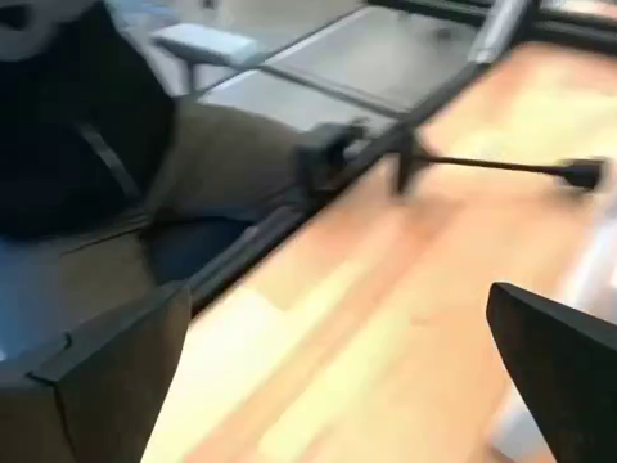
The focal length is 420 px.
How far is the surface at [250, 86] to the surface at [447, 335]?
A. 101.3 centimetres
B. 217.7 centimetres
B.

How far away from the viewer does the surface at [577, 172] sit?
A. 56.1 centimetres
B. 35.0 centimetres
C. 13.7 centimetres
D. 21.9 centimetres
B.

Depth-wise, how much farther is the surface at [250, 86] than the surface at [562, 412]?
A. 34.3 centimetres
B. 216.0 centimetres
C. 63.3 centimetres
D. 117.0 centimetres
B.

How far back from the lens is the surface at [365, 190]?
A. 80.7 centimetres
B. 38.4 centimetres
B.

